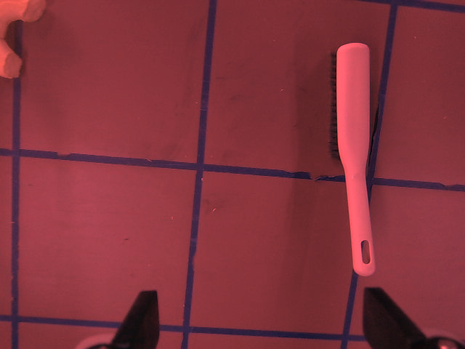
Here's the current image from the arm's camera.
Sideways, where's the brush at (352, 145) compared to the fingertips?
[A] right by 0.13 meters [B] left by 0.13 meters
A
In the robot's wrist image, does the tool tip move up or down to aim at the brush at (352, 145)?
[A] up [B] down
A
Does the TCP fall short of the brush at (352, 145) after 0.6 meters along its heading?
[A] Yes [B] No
B
